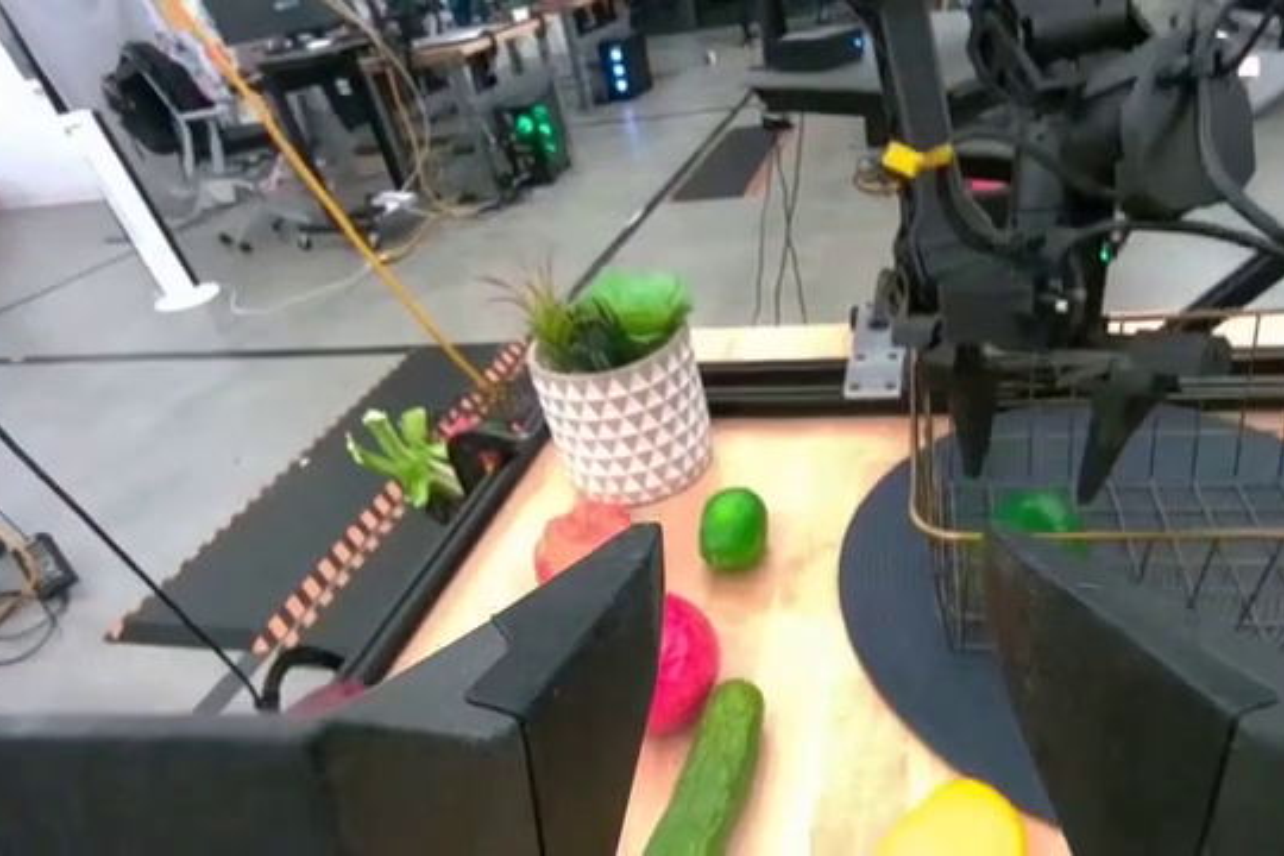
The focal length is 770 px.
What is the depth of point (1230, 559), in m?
0.491
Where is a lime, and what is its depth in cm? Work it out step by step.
Location: (731, 538)
Edges: (733, 488), (733, 571)
Size in pixels = 571 - 488 = 83 px
Actual size ~ 5.8 cm
Distance from the camera = focal length * actual size / size in pixels = 770 * 5.8 / 83 = 53.8 cm
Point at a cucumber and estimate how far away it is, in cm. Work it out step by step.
Location: (709, 795)
Edges: (686, 764), (748, 790)
Size in pixels = sqrt((748 - 686)**2 + (790 - 764)**2) = 67 px
Actual size ~ 3.4 cm
Distance from the camera = focal length * actual size / size in pixels = 770 * 3.4 / 67 = 39.1 cm
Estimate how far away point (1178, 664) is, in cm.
6.6
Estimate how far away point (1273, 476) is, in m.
0.548
